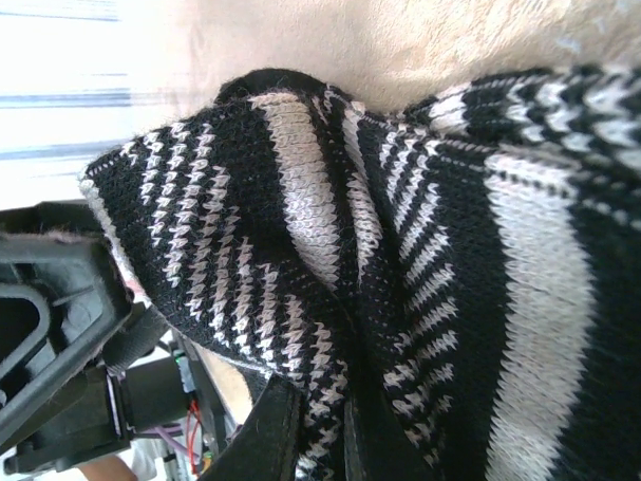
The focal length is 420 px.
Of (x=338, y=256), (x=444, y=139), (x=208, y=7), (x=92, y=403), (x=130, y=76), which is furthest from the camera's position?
(x=130, y=76)

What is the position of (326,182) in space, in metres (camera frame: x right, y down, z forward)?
(0.001, -0.012, 0.083)

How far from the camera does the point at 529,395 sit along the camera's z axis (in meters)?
0.063

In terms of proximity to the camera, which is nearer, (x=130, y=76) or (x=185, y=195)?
(x=185, y=195)

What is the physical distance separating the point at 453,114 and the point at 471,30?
0.015 meters

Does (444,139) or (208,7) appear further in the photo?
(208,7)

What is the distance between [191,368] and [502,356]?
1.203 feet

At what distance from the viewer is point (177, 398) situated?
1.288 ft

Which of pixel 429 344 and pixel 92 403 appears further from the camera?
pixel 92 403

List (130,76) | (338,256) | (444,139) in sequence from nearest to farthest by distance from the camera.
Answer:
1. (444,139)
2. (338,256)
3. (130,76)

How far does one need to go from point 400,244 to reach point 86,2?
0.631 m

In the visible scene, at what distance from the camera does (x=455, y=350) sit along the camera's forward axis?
74 mm

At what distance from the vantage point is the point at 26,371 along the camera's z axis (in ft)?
0.255

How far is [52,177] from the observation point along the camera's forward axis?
583 mm

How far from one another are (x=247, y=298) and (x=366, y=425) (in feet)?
0.102

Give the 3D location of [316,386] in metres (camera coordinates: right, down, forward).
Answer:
(-0.001, 0.025, 0.073)

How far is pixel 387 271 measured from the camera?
8.3cm

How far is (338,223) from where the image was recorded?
85 mm

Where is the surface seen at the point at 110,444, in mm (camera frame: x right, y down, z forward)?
(-181, 176, 357)

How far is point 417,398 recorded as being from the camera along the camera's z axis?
0.251 feet

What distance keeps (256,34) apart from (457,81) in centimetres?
9.9

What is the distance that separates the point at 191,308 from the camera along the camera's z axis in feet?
0.252

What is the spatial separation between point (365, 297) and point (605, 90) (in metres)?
0.051
